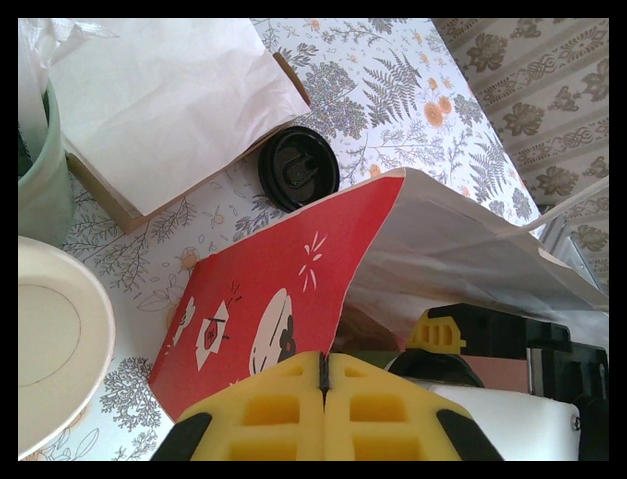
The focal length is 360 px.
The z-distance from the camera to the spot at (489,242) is 6 inches.
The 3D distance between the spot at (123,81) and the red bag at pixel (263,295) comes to 9 inches.
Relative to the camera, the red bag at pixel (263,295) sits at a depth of 6 inches.
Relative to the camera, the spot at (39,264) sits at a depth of 7 inches.
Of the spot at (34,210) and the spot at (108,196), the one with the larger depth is the spot at (108,196).
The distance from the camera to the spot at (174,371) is 9 inches.
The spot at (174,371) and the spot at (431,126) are 19 inches apart.
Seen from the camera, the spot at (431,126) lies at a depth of 22 inches.
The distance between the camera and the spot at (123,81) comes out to 11 inches.
